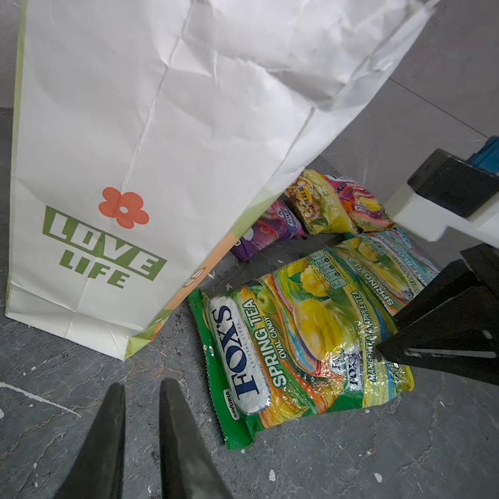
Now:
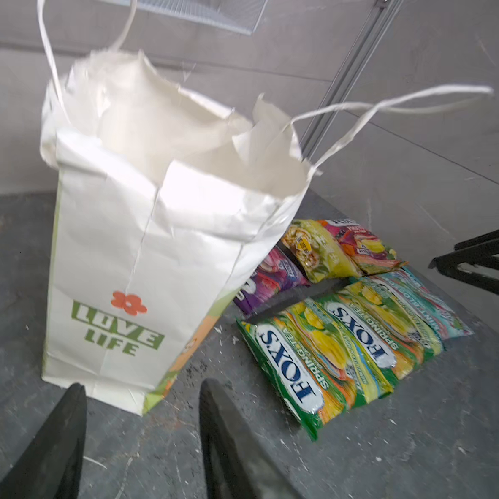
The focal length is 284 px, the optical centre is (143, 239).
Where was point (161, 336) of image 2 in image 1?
[162, 261]
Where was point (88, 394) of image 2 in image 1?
[61, 334]
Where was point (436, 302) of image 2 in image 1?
[427, 264]
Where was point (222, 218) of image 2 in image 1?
[306, 35]
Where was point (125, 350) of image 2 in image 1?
[111, 280]
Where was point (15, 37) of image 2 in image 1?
out of view
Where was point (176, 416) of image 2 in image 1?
[162, 362]
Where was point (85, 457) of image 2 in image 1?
[57, 405]
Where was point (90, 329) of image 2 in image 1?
[68, 251]
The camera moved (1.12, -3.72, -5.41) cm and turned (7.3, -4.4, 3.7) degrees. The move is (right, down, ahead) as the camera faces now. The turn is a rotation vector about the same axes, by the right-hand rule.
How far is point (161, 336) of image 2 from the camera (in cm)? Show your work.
Same point in image 1: (162, 261)
Lens distortion: small, but non-square pixels can throw off triangulation
Depth ≈ 20.8 cm
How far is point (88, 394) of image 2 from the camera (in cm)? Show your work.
Same point in image 1: (61, 334)
Lens distortion: small, but non-square pixels can throw off triangulation
Depth ≈ 29.1 cm
